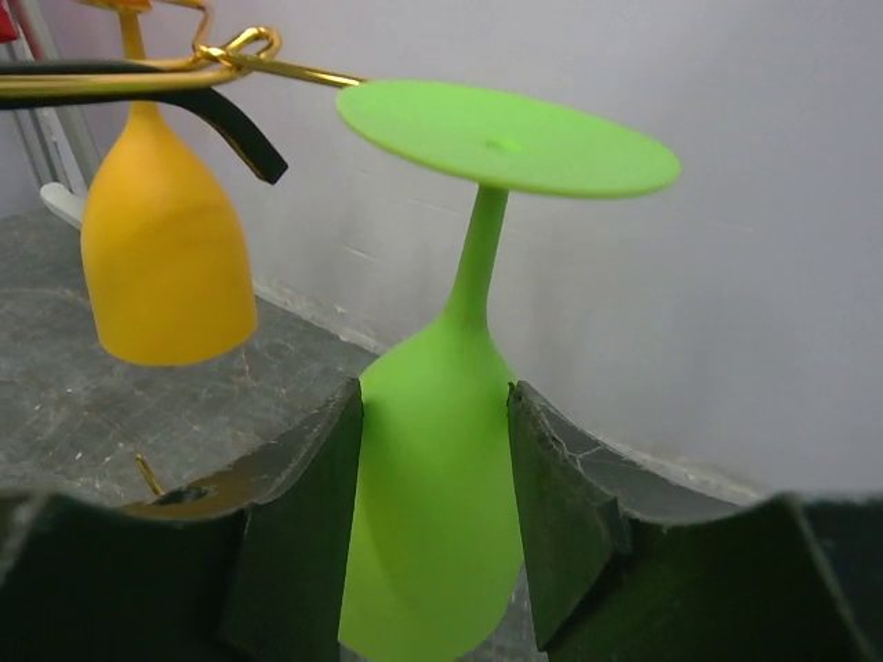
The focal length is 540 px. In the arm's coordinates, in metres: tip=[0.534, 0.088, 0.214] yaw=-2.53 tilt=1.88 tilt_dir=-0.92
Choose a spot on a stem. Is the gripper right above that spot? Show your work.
Stem: pixel (467, 304)
Spot straight below the gripper: (434, 393)
Gap right in the image ≈ 0.005 m
Gap up in the image ≈ 0.005 m
Image right, in the arm's axes = (cos(yaw), sin(yaw)) = (cos(-2.53), sin(-2.53)) = (-0.819, -0.574)
Image up, in the arm's axes = (-sin(yaw), cos(yaw)) = (0.574, -0.819)
Move = gap right × image right + gap up × image up = 0.005 × (-0.819, -0.574) + 0.005 × (0.574, -0.819) = (-0.001, -0.007) m
New position = tip + move = (0.534, 0.088) + (-0.001, -0.007) = (0.533, 0.081) m
Length of the move = √((-0.001)² + (-0.007)²) = 0.007 m
Lined up (within 0.02 m)? 0.007 < 0.02, so yes
